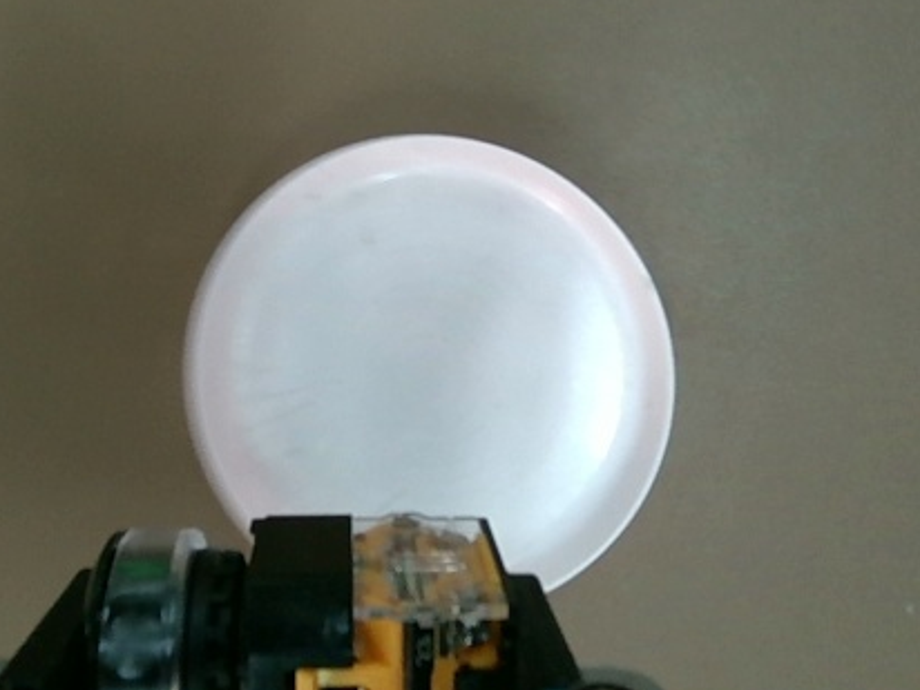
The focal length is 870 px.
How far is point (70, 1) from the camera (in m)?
0.36
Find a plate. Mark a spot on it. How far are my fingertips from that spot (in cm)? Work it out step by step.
Where the fingertips would meet: at (314, 613), depth ≈ 16.4 cm
Plate: at (427, 333), depth ≈ 34.3 cm
Forward = object depth − fingertip depth = 34.3 − 16.4 = 17.9 cm
Right of the fingertips ≈ 3.3 cm
Down from the fingertips ≈ -4.6 cm
Straight-line distance = √(forward² + right² + down²) = √(17.9² + 3.3² + (-4.6)²) = 18.8 cm
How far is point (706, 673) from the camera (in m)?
0.33
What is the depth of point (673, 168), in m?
0.32
